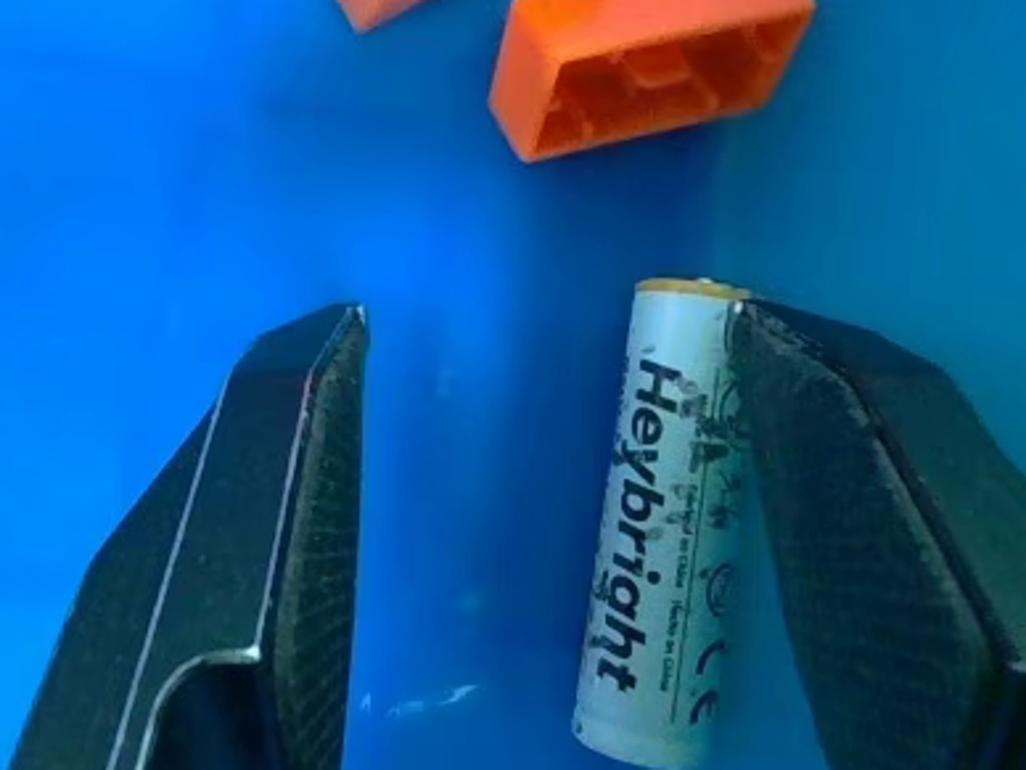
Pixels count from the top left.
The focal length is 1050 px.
Please work out how wide the battery located at (x=662, y=591) is. Tell me briefly.

1.4cm or so.

distance camera the battery located at (x=662, y=591)
Answer in a sentence.

That's 11.2cm.

What is the longest measurement of the battery located at (x=662, y=591)? Answer in a sentence.

That's around 5.2cm.

